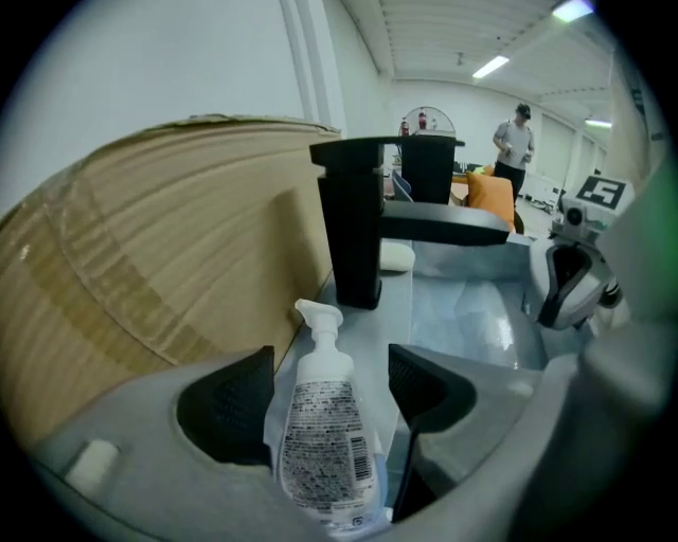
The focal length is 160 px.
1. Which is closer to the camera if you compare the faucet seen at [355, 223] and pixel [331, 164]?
pixel [331, 164]
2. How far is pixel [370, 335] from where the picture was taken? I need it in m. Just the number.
0.161
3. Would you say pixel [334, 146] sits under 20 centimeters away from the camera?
yes
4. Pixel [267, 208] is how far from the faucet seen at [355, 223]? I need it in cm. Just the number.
6.8
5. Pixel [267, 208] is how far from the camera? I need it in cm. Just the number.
11.2
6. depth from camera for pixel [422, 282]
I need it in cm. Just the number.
37.9
